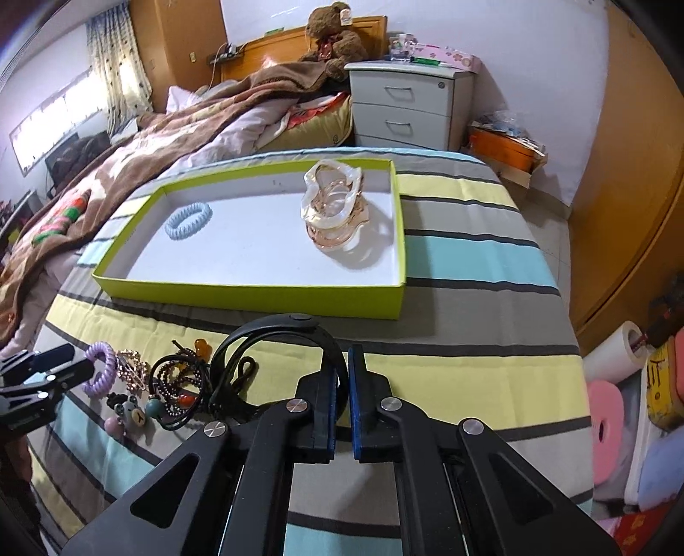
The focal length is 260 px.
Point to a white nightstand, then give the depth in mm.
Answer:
[410,106], 746 mm

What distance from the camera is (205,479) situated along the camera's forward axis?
0.043 meters

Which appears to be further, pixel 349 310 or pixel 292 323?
pixel 349 310

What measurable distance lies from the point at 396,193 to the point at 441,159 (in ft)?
0.523

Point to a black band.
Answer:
(272,322)

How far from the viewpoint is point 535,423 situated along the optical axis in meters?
0.102

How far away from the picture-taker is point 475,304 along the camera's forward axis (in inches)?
6.24

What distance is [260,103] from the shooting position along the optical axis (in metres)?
0.707

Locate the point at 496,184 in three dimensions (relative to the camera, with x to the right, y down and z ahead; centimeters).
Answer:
(17.8, -10.9, 25.3)

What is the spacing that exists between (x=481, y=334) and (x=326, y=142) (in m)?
0.930

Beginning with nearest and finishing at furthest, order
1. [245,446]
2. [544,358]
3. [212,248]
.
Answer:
1. [245,446]
2. [544,358]
3. [212,248]

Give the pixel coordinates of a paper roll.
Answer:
(614,358)

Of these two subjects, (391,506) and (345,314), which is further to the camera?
(345,314)

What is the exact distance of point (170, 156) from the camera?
0.588 metres

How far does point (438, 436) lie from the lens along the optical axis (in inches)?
2.56

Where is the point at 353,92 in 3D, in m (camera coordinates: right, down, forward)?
(0.045, -0.699, 0.816)

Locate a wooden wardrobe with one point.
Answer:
(632, 192)

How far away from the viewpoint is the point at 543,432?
9.8 cm

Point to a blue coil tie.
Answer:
[187, 220]

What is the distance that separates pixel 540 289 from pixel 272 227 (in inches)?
8.92

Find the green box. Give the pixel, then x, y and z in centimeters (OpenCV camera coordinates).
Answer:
[256, 295], at (-5.0, 1.0, 14.8)

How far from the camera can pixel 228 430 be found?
62 millimetres

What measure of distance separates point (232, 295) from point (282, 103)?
893 millimetres
